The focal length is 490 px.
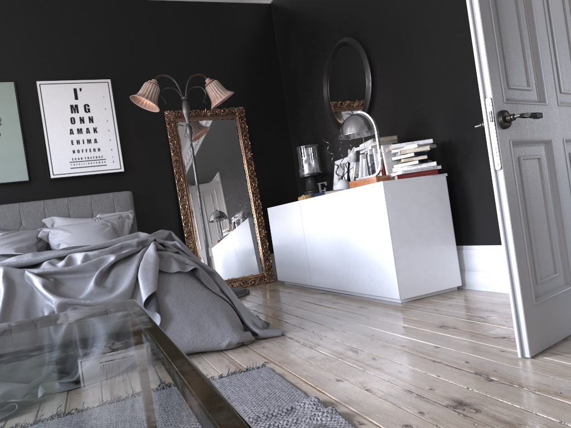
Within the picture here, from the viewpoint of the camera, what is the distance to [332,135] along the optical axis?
17.7ft

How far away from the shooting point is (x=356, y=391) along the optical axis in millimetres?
1952

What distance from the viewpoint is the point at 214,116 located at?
5.99m

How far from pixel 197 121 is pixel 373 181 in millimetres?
2956

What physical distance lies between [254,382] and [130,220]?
3403 mm

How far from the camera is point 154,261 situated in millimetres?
3029

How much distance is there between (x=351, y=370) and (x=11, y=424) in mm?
1927

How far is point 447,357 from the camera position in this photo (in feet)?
7.24

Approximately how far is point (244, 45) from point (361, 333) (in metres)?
4.55

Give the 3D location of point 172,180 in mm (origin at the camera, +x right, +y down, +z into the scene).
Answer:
(-1330, -507, 5825)

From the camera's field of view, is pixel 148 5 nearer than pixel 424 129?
No

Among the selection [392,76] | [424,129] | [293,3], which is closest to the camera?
[424,129]

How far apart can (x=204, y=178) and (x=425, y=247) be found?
312 centimetres

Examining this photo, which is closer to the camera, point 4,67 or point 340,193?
point 340,193

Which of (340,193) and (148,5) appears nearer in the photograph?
(340,193)

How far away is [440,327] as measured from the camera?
2.73 m

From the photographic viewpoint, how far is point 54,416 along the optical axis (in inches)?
17.2

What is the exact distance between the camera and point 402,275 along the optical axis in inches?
137

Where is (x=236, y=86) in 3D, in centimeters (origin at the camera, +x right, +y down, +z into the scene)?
(-62, -172, 618)

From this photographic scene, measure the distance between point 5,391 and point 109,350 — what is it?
0.15 meters

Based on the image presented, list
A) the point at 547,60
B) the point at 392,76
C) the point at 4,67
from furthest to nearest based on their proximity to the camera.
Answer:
the point at 4,67 > the point at 392,76 > the point at 547,60

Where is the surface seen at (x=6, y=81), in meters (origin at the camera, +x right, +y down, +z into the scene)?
(-2.93, -1.49, 5.18)

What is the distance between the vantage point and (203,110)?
5976mm
